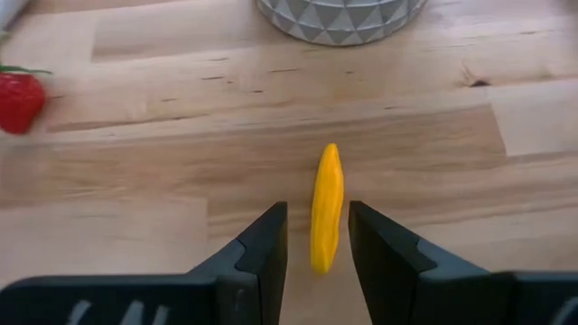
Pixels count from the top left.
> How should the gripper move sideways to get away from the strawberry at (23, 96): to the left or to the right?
right
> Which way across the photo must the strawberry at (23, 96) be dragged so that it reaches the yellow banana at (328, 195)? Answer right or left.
right
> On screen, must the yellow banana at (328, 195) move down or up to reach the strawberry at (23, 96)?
up
